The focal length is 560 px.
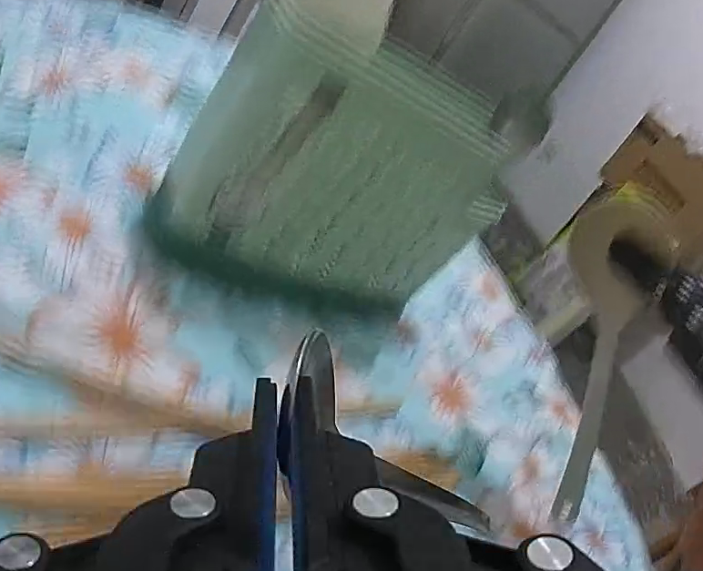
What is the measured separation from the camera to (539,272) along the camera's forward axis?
162.4 centimetres

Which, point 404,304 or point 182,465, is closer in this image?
point 182,465

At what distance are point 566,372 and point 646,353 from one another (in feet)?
1.535

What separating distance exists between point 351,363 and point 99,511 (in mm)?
167

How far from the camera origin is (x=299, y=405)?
0.110 meters

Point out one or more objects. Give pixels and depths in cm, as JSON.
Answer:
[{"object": "metal spoon", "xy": [312, 367], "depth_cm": 12.7}, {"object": "cream spoon", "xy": [613, 298], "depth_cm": 25.2}, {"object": "basket", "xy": [345, 170], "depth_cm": 25.9}]

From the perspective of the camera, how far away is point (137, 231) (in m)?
0.271

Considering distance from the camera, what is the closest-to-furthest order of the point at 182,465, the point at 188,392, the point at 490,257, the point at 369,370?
the point at 182,465 → the point at 188,392 → the point at 369,370 → the point at 490,257

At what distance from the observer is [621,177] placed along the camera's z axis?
168.8 centimetres

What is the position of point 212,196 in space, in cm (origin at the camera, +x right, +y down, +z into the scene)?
(-6.6, -4.3, 25.9)

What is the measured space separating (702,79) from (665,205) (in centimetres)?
66.3

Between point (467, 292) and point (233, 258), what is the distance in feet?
0.708

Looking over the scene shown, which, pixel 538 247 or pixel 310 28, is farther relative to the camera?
pixel 538 247

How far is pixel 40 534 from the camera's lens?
15.0cm

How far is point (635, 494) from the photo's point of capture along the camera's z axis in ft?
4.583

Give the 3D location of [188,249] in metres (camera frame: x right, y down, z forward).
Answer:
(-0.083, -0.019, 0.278)

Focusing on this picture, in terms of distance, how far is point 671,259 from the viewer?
9.44 inches

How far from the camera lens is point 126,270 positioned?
24.5 cm
